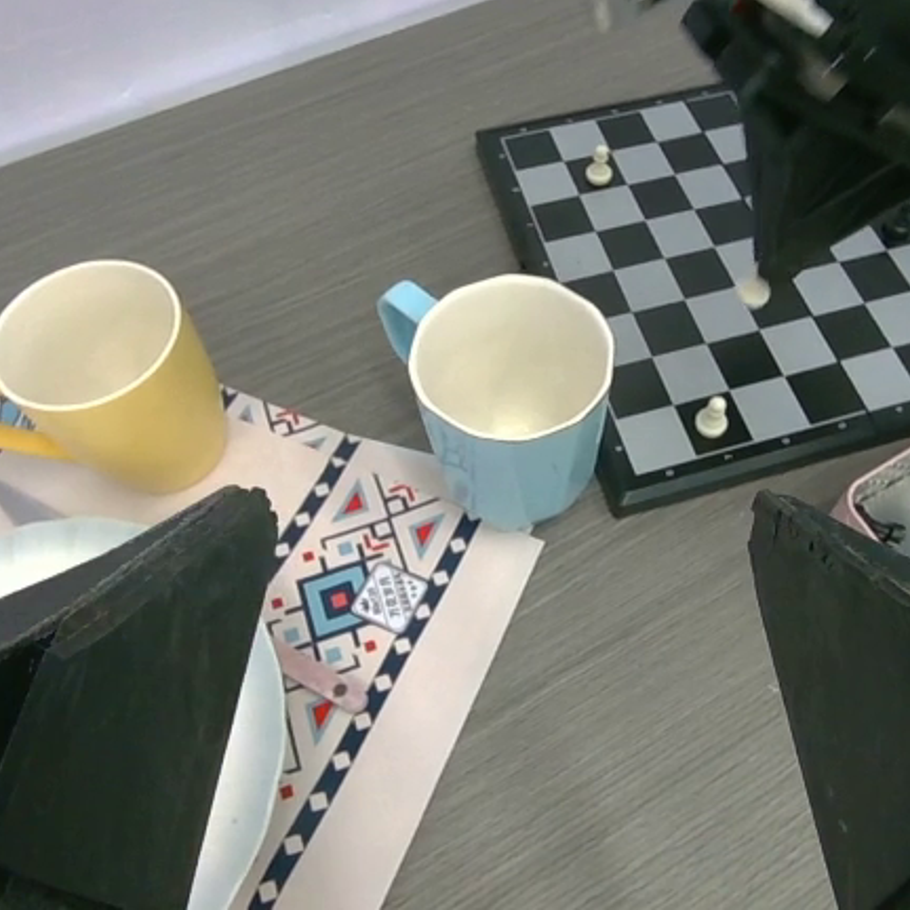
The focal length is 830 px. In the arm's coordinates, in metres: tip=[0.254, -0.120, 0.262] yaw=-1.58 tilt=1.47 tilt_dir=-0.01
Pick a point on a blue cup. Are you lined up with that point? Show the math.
Blue cup: pixel (510, 357)
Going straight down, the gripper lands at: (532, 770)
Gap right in the image ~ -0.008 m
Gap up in the image ~ 0.168 m
Image right, in the arm's axes = (cos(yaw), sin(yaw)) = (cos(-1.58), sin(-1.58)) = (-0.009, -1.000)
Image up, in the arm's axes = (-sin(yaw), cos(yaw)) = (1.000, -0.009)
Move = gap right * image right + gap up * image up = -0.008 * (-0.009, -1.000) + 0.168 * (1.000, -0.009) = (0.168, 0.006) m
New position = tip + move = (0.254, -0.120) + (0.168, 0.006) = (0.422, -0.114) m
Length of the move = sqrt(0.168**2 + 0.006**2) = 0.168 m
Lined up (within 0.02 m)? 0.168 >= 0.02, so no
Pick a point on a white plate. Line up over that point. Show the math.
White plate: pixel (9, 563)
Going straight down, the gripper lands at: (532, 770)
Gap right in the image ~ -0.235 m
Gap up in the image ~ 0.081 m
Image right, in the arm's axes = (cos(yaw), sin(yaw)) = (cos(-1.58), sin(-1.58)) = (-0.009, -1.000)
Image up, in the arm's axes = (-sin(yaw), cos(yaw)) = (1.000, -0.009)
Move = gap right * image right + gap up * image up = -0.235 * (-0.009, -1.000) + 0.081 * (1.000, -0.009) = (0.083, 0.234) m
New position = tip + move = (0.254, -0.120) + (0.083, 0.234) = (0.337, 0.114) m
Length of the move = sqrt(0.083**2 + 0.234**2) = 0.248 m
Lined up before moving (within 0.02 m)? 0.248 >= 0.02, so no
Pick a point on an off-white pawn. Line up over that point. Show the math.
Off-white pawn: pixel (710, 420)
Going straight down, the gripper lands at: (532, 770)
Gap right in the image ~ 0.092 m
Gap up in the image ~ 0.157 m
Image right, in the arm's axes = (cos(yaw), sin(yaw)) = (cos(-1.58), sin(-1.58)) = (-0.009, -1.000)
Image up, in the arm's axes = (-sin(yaw), cos(yaw)) = (1.000, -0.009)
Move = gap right * image right + gap up * image up = 0.092 * (-0.009, -1.000) + 0.157 * (1.000, -0.009) = (0.156, -0.093) m
New position = tip + move = (0.254, -0.120) + (0.156, -0.093) = (0.410, -0.213) m
Length of the move = sqrt(0.156**2 + (-0.093)**2) = 0.182 m
Lined up before moving (within 0.02 m)? 0.182 >= 0.02, so no
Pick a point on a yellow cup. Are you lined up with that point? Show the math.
Yellow cup: pixel (97, 352)
Going straight down, the gripper lands at: (532, 770)
Gap right in the image ~ -0.209 m
Gap up in the image ~ 0.178 m
Image right, in the arm's axes = (cos(yaw), sin(yaw)) = (cos(-1.58), sin(-1.58)) = (-0.009, -1.000)
Image up, in the arm's axes = (-sin(yaw), cos(yaw)) = (1.000, -0.009)
Move = gap right * image right + gap up * image up = -0.209 * (-0.009, -1.000) + 0.178 * (1.000, -0.009) = (0.180, 0.207) m
New position = tip + move = (0.254, -0.120) + (0.180, 0.207) = (0.434, 0.087) m
Length of the move = sqrt(0.180**2 + 0.207**2) = 0.274 m
Lined up (within 0.02 m)? 0.274 >= 0.02, so no
